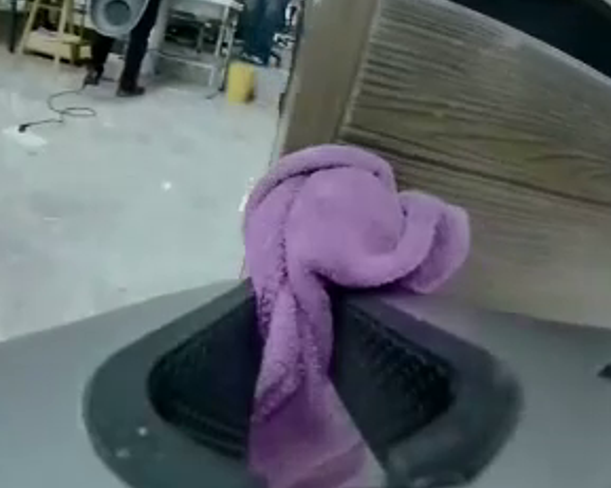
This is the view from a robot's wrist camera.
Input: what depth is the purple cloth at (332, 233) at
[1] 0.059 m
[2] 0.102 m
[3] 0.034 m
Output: 2
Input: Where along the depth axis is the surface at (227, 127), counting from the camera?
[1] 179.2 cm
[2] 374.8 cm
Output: 1
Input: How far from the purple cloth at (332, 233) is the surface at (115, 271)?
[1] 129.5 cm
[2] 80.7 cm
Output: 2
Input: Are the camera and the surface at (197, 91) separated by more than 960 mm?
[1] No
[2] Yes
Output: 2
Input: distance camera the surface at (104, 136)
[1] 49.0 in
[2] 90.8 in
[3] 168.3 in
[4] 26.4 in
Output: 1
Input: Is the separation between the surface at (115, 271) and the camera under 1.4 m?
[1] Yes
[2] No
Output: 1
